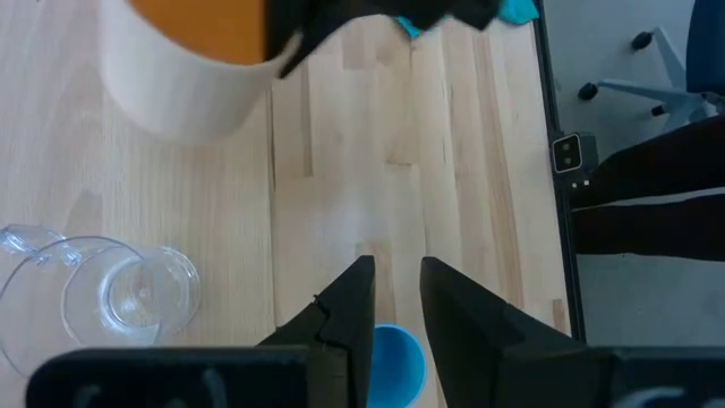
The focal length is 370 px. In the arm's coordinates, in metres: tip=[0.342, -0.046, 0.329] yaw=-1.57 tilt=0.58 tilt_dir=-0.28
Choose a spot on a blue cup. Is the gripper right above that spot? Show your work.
Blue cup: pixel (399, 373)
Where the gripper would land: (339, 279)
Gap right in the image: about 0.068 m
Gap up in the image: about -0.087 m
Image right, in the arm's axes = (cos(yaw), sin(yaw)) = (cos(-1.57), sin(-1.57)) = (0.001, -1.000)
Image up, in the arm's axes = (-sin(yaw), cos(yaw)) = (1.000, 0.001)
Move = gap right * image right + gap up * image up = 0.068 * (0.001, -1.000) + (-0.087) * (1.000, 0.001) = (-0.087, -0.068) m
New position = tip + move = (0.342, -0.046) + (-0.087, -0.068) = (0.255, -0.114) m
Distance to move = sqrt((-0.087)^2 + (-0.068)^2) = 0.110 m
Lined up (within 0.02 m)? 0.110 >= 0.02, so no
